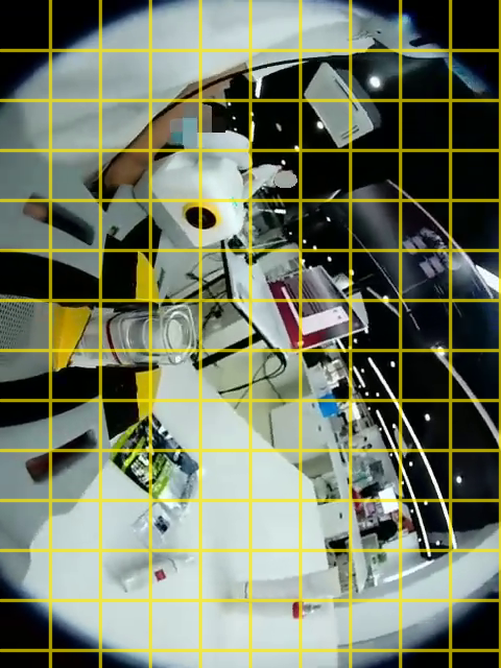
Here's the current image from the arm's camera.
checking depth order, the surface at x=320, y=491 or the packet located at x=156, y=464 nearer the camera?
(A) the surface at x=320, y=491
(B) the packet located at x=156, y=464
B
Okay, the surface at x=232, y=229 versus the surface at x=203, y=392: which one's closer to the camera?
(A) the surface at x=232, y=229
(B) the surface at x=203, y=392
A
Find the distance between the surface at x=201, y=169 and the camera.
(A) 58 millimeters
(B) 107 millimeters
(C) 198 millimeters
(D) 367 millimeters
B
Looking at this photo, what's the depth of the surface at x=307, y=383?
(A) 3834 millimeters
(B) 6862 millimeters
A
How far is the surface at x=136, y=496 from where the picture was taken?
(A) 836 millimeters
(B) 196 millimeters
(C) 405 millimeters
B
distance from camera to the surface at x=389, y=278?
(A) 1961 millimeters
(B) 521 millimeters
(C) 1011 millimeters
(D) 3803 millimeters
B
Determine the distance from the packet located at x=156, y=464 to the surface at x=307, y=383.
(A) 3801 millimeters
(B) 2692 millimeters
A
